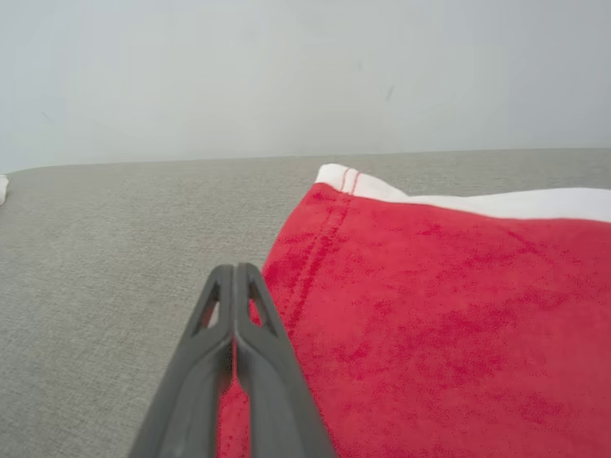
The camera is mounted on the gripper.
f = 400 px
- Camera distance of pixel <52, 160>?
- 70.4 centimeters
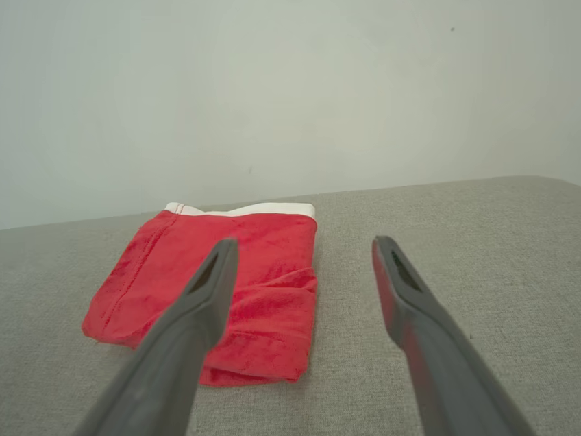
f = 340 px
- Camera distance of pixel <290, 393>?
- 20.5 centimeters
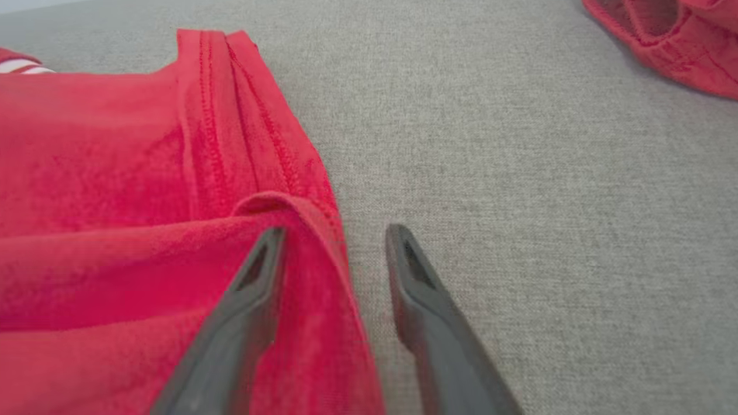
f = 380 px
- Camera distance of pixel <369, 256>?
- 13.4 centimeters
